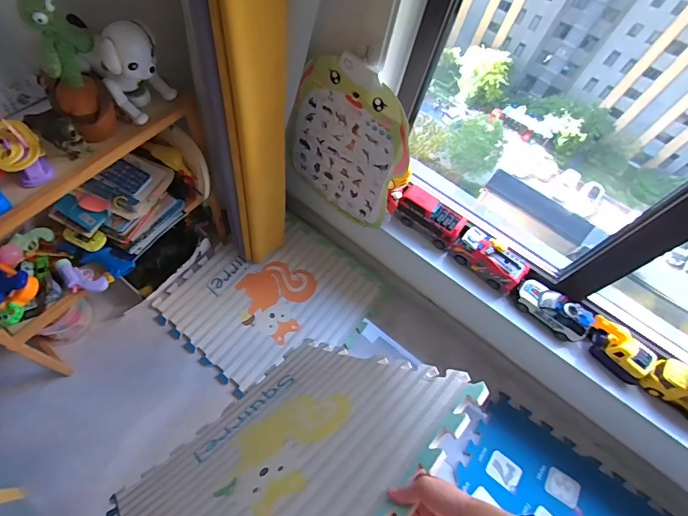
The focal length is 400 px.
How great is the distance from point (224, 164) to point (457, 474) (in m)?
1.081

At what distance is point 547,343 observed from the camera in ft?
3.600

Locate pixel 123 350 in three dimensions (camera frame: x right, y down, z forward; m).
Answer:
(-0.700, 0.292, 1.207)

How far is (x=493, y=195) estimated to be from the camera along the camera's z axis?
135.0 cm

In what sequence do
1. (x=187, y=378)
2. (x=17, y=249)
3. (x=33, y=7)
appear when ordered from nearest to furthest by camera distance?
(x=33, y=7) → (x=17, y=249) → (x=187, y=378)

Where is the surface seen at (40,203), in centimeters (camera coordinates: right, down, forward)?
(-61.1, -10.9, 73.4)

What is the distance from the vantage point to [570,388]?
1.189 meters

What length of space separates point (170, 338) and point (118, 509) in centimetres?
53.2

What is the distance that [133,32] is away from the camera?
710mm

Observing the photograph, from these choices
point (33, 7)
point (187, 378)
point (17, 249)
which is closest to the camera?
point (33, 7)

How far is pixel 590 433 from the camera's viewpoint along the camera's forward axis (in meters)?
1.283

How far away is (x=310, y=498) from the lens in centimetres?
64.6

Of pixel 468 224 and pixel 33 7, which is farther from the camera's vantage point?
pixel 468 224

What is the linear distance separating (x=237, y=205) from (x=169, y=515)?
0.731 metres

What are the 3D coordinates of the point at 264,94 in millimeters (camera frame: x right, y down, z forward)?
(-172, -352, 819)

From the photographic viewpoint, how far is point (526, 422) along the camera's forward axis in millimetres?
1288

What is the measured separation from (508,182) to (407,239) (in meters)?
0.402

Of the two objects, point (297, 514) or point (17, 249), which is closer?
point (297, 514)

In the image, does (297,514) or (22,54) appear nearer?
(297,514)

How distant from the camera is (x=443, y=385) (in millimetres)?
728

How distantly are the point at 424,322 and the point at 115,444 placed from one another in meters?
1.018

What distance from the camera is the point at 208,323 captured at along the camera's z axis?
1.289 m

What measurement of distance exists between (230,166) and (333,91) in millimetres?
315
